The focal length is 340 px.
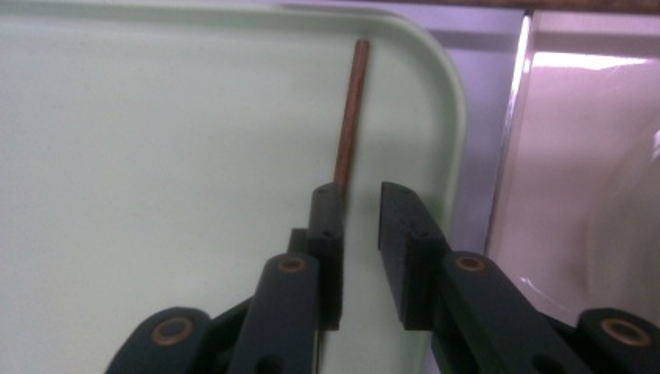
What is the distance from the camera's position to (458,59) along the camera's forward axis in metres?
0.109

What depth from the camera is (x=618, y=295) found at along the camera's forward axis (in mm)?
92

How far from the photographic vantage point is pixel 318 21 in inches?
4.34

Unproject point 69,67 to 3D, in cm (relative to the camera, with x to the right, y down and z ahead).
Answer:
(-11.0, -5.0, 14.2)

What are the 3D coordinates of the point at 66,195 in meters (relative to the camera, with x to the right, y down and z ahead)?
(-0.120, 0.004, 0.153)

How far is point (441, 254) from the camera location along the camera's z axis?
7.0cm

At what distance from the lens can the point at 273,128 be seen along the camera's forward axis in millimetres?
124

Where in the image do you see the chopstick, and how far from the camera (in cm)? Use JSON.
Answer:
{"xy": [351, 117], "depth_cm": 11.4}

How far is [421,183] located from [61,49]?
0.156m

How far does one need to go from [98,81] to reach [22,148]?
0.181 ft

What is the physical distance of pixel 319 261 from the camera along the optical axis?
71 mm

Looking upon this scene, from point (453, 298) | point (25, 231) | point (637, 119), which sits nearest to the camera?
point (453, 298)

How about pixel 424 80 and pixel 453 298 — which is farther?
pixel 424 80

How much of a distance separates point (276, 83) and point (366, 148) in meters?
0.041

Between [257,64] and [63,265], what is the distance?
5.36 inches

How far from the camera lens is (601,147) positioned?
0.100m

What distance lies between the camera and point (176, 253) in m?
0.144

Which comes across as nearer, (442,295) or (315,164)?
(442,295)
